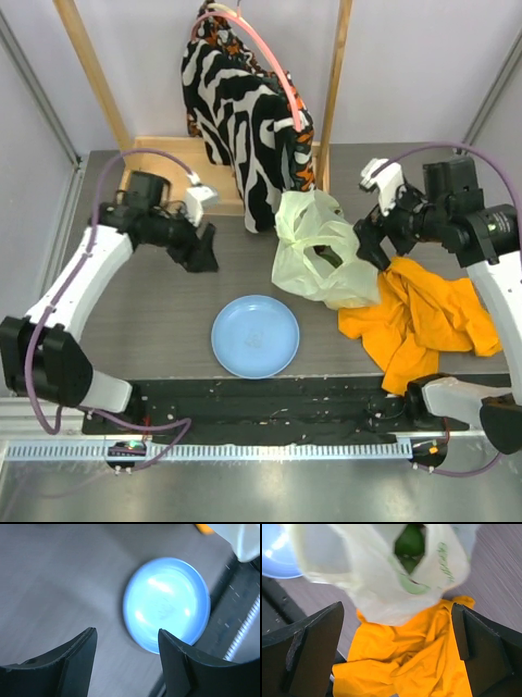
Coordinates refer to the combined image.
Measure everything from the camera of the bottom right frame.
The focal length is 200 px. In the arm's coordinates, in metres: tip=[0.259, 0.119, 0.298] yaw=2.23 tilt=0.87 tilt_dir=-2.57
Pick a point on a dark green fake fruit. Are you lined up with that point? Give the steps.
Dark green fake fruit: at (409, 542)
Spot straight below the gripper: (394, 602)
Error right in the image ≈ 0.040 m
Error up in the image ≈ 0.091 m
Image right, in the arm's axes = (cos(yaw), sin(yaw)) = (cos(2.23), sin(2.23)) = (-0.612, 0.790)
Image up, in the arm's axes = (-sin(yaw), cos(yaw)) = (-0.790, -0.612)
Move = error right · image right + error up · image up = 0.040 · (-0.612, 0.790) + 0.091 · (-0.790, -0.612) = (-0.096, -0.024) m
Goal = tip + move = (0.259, 0.119) + (-0.096, -0.024) = (0.163, 0.095) m
Distance to move = √((-0.096)² + (-0.024)²) = 0.099 m
Lined up (within 0.02 m)? 0.099 ≥ 0.02, so no
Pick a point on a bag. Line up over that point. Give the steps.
Bag: at (380, 537)
Spot straight below the gripper: (394, 602)
Error right in the image ≈ -0.013 m
Error up in the image ≈ 0.055 m
Image right, in the arm's axes = (cos(yaw), sin(yaw)) = (cos(2.23), sin(2.23)) = (-0.612, 0.790)
Image up, in the arm's axes = (-sin(yaw), cos(yaw)) = (-0.790, -0.612)
Move = error right · image right + error up · image up = -0.013 · (-0.612, 0.790) + 0.055 · (-0.790, -0.612) = (-0.035, -0.044) m
Goal = tip + move = (0.259, 0.119) + (-0.035, -0.044) = (0.224, 0.075) m
Distance to move = √((-0.035)² + (-0.044)²) = 0.056 m
Lined up before the move (within 0.02 m)? 0.056 ≥ 0.02, so no
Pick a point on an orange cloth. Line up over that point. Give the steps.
Orange cloth: at (406, 666)
Spot straight below the gripper: (394, 602)
Error right in the image ≈ 0.041 m
Error up in the image ≈ -0.148 m
Image right, in the arm's axes = (cos(yaw), sin(yaw)) = (cos(2.23), sin(2.23)) = (-0.612, 0.790)
Image up, in the arm's axes = (-sin(yaw), cos(yaw)) = (-0.790, -0.612)
Move = error right · image right + error up · image up = 0.041 · (-0.612, 0.790) + (-0.148) · (-0.790, -0.612) = (0.092, 0.123) m
Goal = tip + move = (0.259, 0.119) + (0.092, 0.123) = (0.351, 0.242) m
Distance to move = √(0.092² + 0.123²) = 0.154 m
Lined up before the move (within 0.02 m)? 0.154 ≥ 0.02, so no
